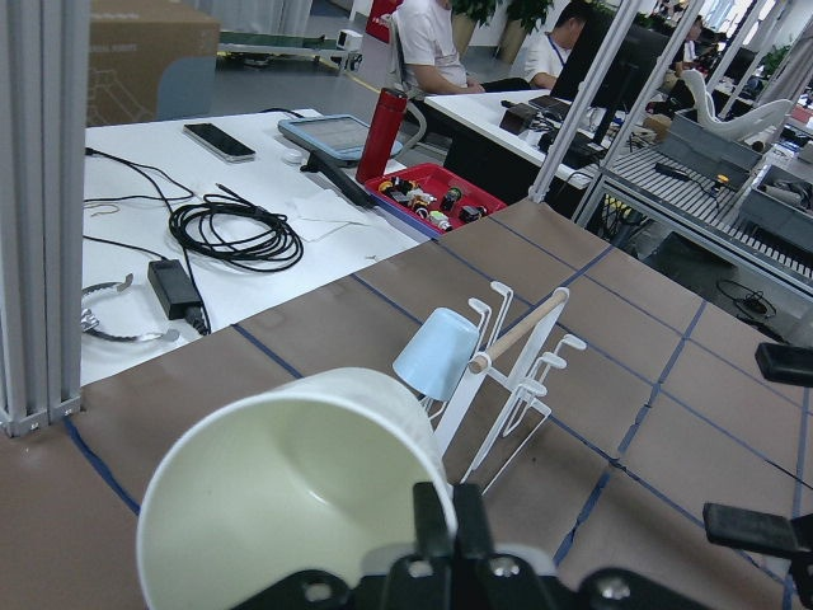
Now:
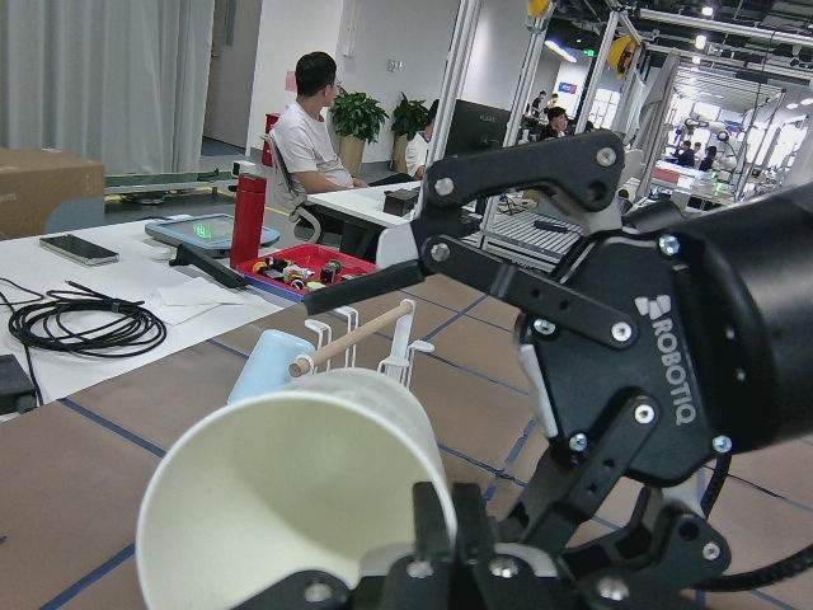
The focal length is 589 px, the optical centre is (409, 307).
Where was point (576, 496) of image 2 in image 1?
moved
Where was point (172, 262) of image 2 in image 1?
[303, 167]
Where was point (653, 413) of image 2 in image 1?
out of view
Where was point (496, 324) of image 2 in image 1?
[613, 290]
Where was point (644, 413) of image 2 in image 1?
out of view
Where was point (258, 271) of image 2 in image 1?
[384, 191]
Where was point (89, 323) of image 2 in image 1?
[237, 232]
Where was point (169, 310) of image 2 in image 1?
[304, 225]
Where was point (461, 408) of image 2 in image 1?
[579, 385]
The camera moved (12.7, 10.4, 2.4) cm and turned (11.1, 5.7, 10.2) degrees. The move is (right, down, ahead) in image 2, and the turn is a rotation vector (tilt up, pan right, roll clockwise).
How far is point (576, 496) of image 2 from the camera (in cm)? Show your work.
Same point in image 1: it moved, so can't triangulate
Depth ≈ 17.8 cm
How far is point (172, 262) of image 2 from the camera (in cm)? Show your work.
Same point in image 1: (303, 167)
Lens distortion: small
Corrected for the turn = (303, 167) rotated by (-11.1, -5.7, -10.2) degrees = (231, 307)
Shift in x = 231 − 172 = 59 px
Pixels from centre = 231 − 409 = -178 px
Depth = (focal length × move right − pixels from centre × move ahead) / shift = (589 × 12.7 − (-178) × 2.4) / 59 = (7480.3 − (-427.2)) / 59 = 7907.5 / 59 = 134.0 cm
